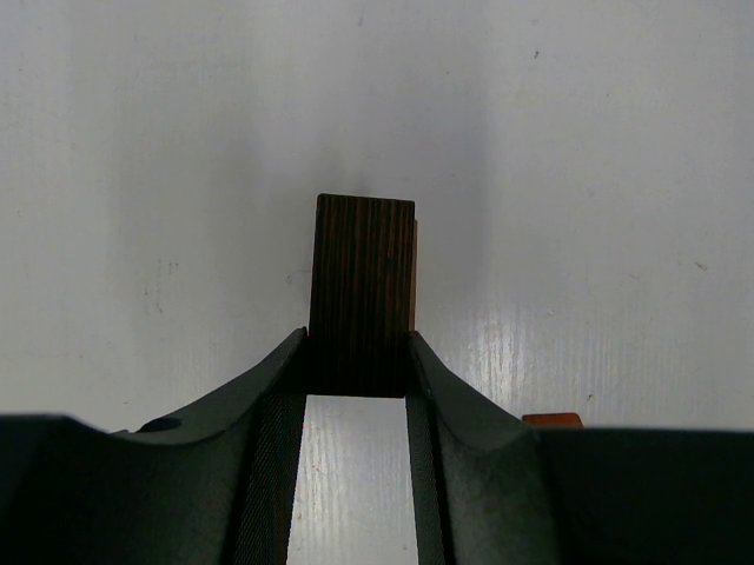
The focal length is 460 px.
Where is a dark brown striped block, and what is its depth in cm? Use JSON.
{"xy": [359, 314], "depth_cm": 13.7}
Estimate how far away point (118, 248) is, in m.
0.226
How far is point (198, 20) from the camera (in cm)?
22.5
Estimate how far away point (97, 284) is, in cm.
22.6
